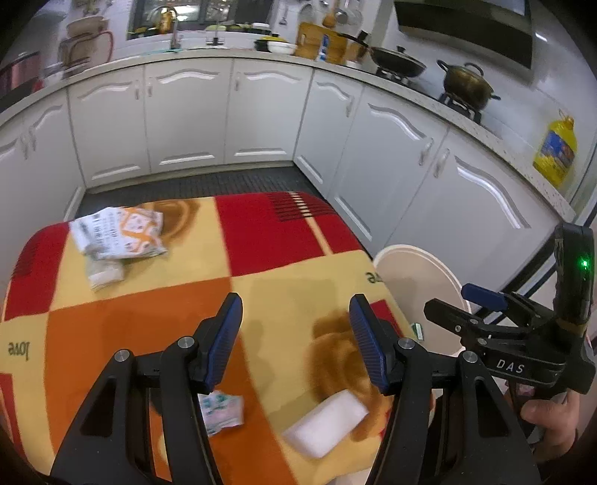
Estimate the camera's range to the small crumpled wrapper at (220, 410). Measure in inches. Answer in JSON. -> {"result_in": 4.9}
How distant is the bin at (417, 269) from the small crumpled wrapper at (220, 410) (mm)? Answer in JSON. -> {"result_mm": 496}
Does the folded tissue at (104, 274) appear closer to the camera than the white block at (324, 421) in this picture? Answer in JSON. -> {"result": false}
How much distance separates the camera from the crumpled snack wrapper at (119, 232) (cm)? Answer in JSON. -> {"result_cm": 21.7}
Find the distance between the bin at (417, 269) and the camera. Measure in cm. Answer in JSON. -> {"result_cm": 48.2}
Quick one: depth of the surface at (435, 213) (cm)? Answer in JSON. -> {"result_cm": 65.6}
